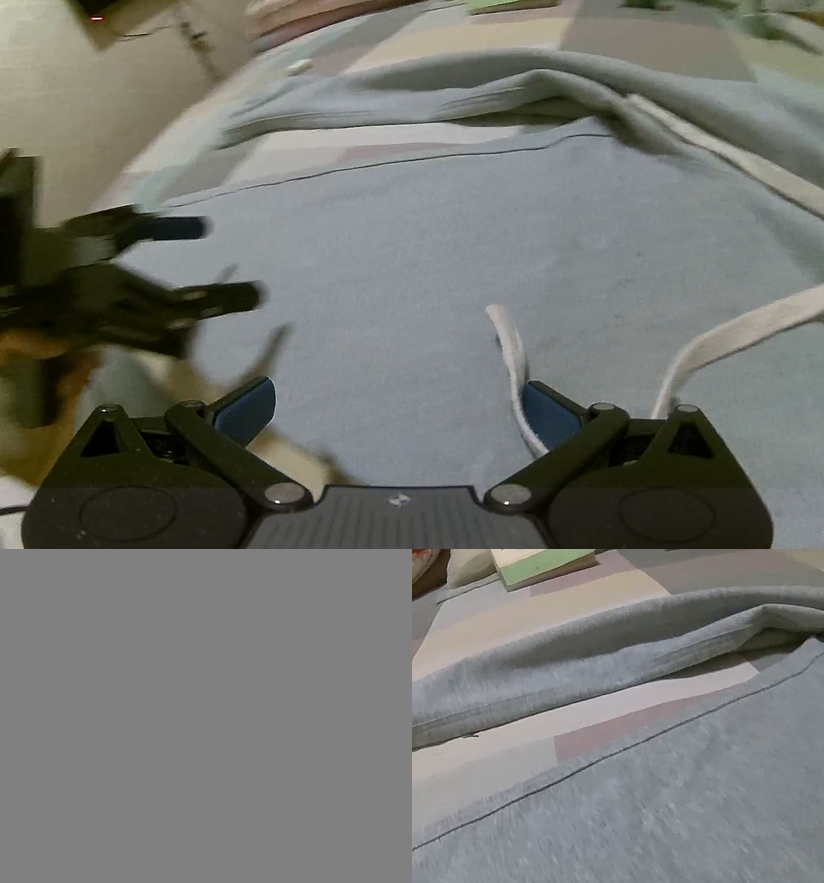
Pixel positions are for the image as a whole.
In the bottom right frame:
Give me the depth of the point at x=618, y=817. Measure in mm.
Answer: 216
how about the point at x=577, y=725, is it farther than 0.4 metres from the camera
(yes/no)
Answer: No
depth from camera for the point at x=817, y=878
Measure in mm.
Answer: 162
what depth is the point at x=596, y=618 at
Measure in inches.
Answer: 13.6
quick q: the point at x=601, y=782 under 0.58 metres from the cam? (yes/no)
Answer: Yes
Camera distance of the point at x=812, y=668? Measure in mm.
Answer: 296
